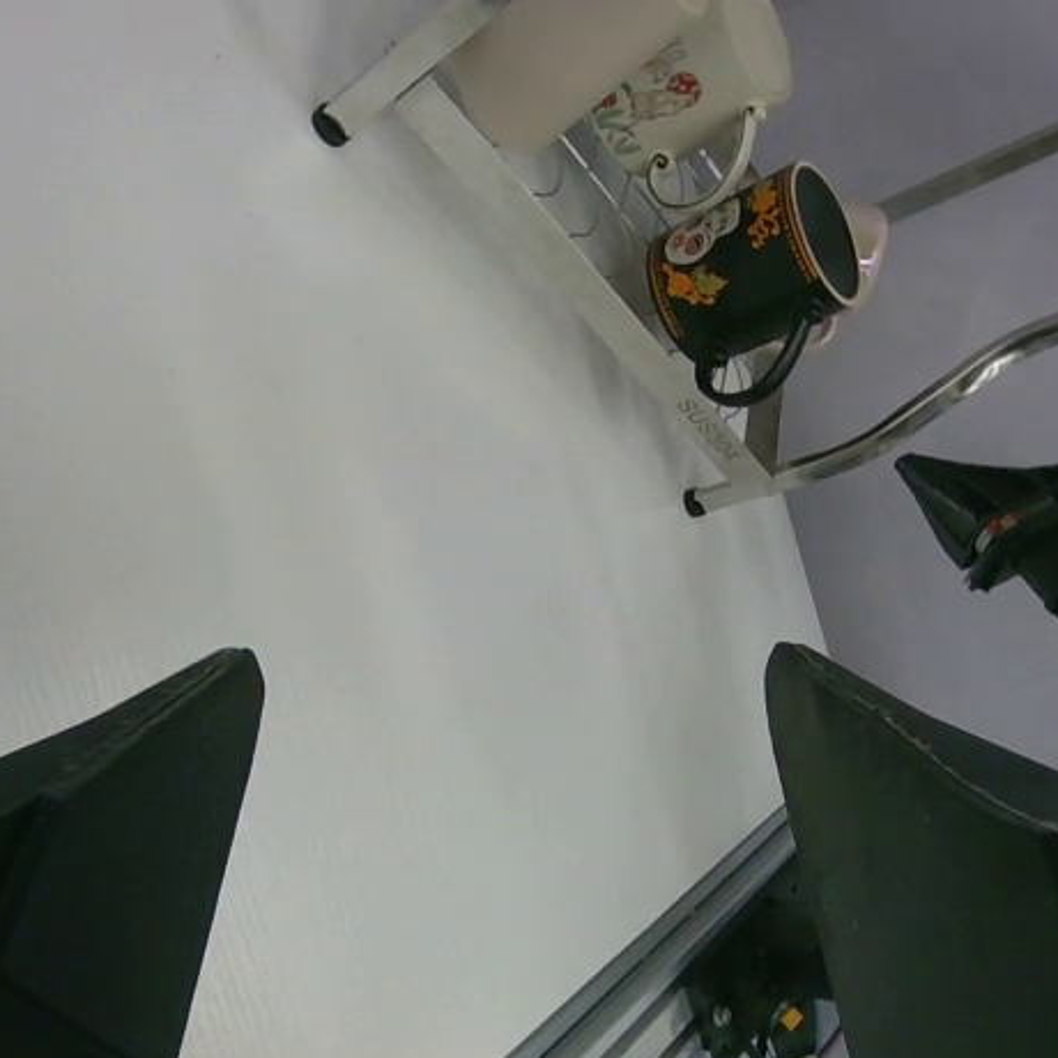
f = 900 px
Left or right: in which direction does the cup seen at 714,81 need to move to be horizontally centred, with the camera kept still? left
Considering only width, is the black mug seen at 750,274 narrow enough to pass between fingers opened to 6 centimetres? Return a boolean. false
Judging by the image, which way, down or up, should the cup seen at 714,81 go to reach the black mug seen at 750,274? down
